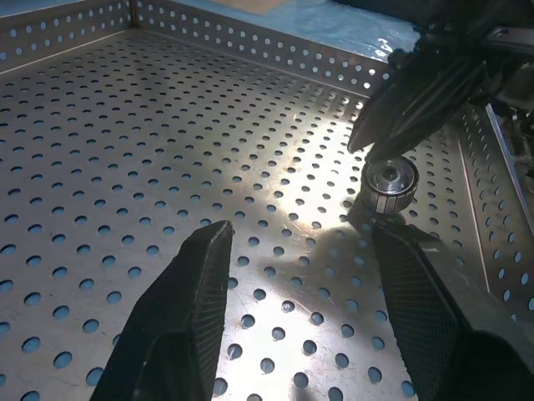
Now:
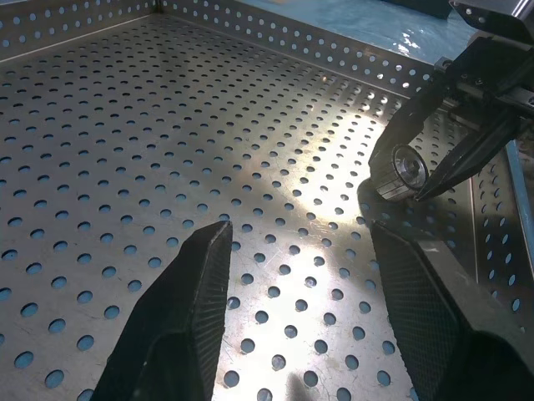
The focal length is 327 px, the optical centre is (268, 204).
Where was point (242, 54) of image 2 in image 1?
[224, 68]
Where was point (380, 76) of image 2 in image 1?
[367, 85]
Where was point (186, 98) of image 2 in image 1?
[168, 118]
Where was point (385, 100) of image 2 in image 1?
hidden
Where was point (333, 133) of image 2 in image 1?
[325, 148]
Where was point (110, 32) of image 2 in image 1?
[83, 49]
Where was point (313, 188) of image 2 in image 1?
[310, 209]
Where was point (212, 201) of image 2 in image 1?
hidden
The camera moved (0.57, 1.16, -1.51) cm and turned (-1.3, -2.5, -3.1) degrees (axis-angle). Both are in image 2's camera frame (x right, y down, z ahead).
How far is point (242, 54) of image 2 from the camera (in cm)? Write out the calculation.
Same point in image 1: (224, 68)
Lens distortion: small
Without the rotation = (224, 68) rotated by (1.3, 2.5, 3.1) degrees = (246, 58)
Shift in x = 246 - 242 = 4 px, too small to triangulate
Depth by eye: about 36.2 cm
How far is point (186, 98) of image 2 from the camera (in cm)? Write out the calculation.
Same point in image 1: (168, 118)
Lens distortion: small
Without the rotation = (168, 118) rotated by (1.3, 2.5, 3.1) degrees = (188, 106)
Shift in y = 106 - 98 = 8 px, too small to triangulate
Depth by eye: about 27.8 cm
